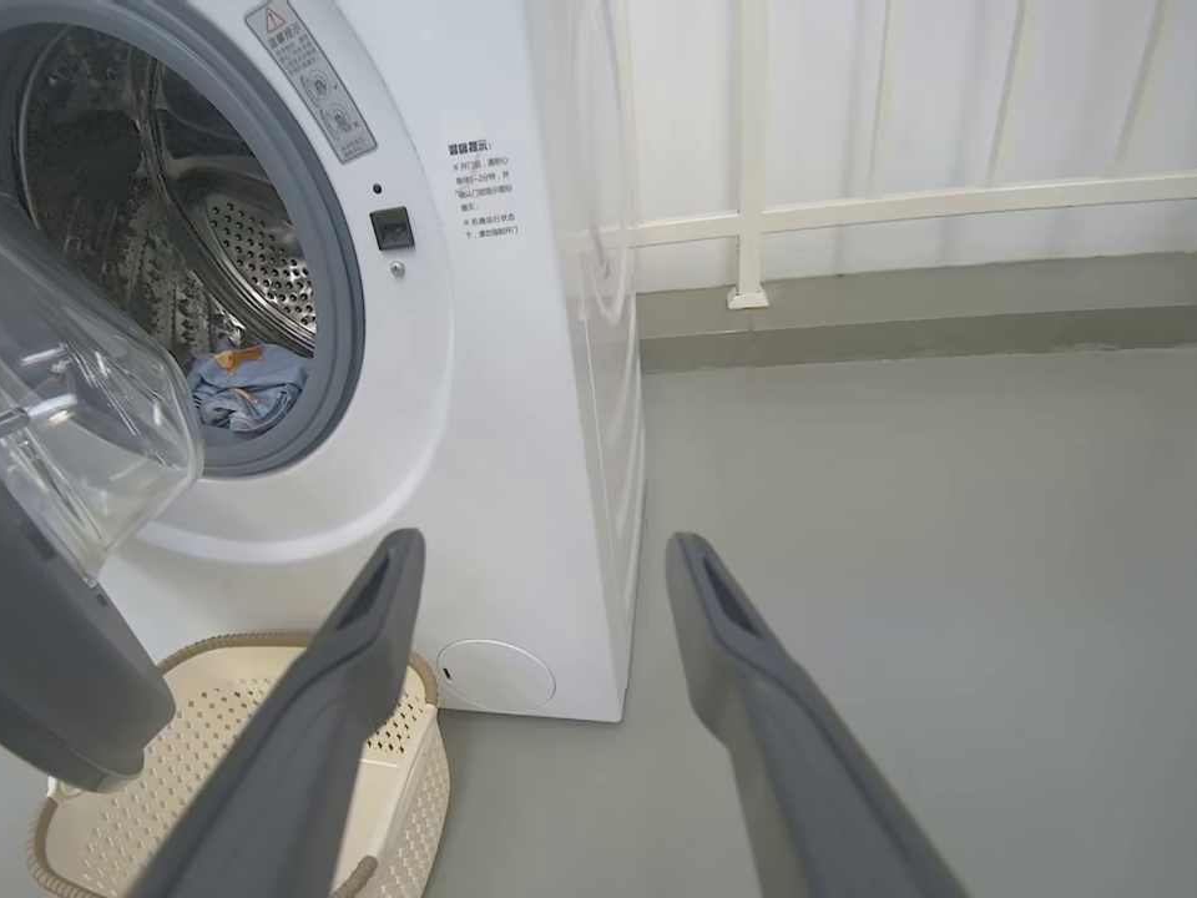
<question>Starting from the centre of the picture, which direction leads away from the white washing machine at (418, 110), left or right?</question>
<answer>right</answer>
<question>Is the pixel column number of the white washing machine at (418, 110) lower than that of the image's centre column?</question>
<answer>yes</answer>
